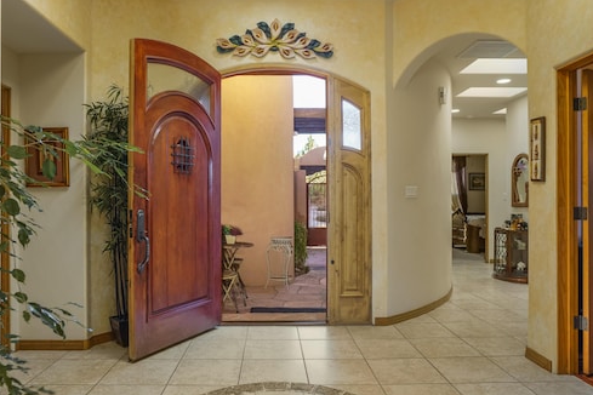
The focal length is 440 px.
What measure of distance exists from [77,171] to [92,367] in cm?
155

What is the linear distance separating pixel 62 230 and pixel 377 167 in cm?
288

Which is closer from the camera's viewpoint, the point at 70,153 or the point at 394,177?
the point at 70,153

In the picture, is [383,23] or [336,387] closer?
[336,387]

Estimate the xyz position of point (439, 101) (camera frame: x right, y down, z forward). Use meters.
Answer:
(1.65, -1.12, 5.18)

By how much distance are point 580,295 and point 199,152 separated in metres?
3.13

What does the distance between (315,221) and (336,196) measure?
7015 millimetres

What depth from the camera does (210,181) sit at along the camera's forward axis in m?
4.04

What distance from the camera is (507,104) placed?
778cm

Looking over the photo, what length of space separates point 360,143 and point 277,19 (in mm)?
1436

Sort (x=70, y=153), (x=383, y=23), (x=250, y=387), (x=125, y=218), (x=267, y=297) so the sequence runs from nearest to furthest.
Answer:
(x=70, y=153), (x=250, y=387), (x=125, y=218), (x=383, y=23), (x=267, y=297)

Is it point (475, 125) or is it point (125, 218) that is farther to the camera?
point (475, 125)

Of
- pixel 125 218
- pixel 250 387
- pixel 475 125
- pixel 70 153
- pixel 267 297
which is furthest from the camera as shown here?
pixel 475 125

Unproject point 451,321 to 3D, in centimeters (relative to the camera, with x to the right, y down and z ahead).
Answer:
(154, 124, 446)

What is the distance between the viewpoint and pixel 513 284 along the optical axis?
6509 millimetres

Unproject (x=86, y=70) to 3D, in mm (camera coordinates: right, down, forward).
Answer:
(-1762, -1063, 3601)

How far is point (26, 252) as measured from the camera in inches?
138

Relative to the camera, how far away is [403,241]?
14.6 feet

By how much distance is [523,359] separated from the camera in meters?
3.43

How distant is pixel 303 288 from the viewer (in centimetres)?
609

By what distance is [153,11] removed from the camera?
4016 mm

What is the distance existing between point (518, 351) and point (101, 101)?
4.02 meters

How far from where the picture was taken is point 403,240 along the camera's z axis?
4.44 m
